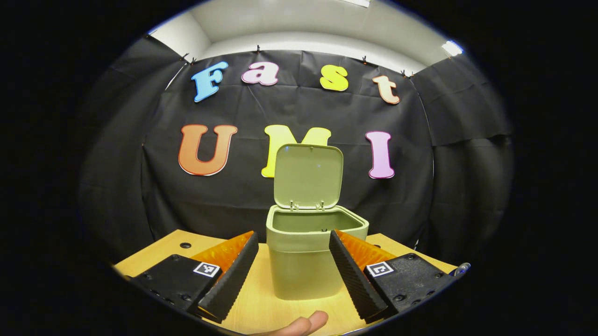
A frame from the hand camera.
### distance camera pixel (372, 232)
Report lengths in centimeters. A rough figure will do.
69 cm

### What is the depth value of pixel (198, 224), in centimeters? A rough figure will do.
57 cm

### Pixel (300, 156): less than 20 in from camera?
yes

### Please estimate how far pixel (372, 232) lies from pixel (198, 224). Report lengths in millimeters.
910 mm

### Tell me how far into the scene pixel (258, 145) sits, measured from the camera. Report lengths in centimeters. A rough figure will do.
69 cm

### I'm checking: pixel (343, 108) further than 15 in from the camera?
yes

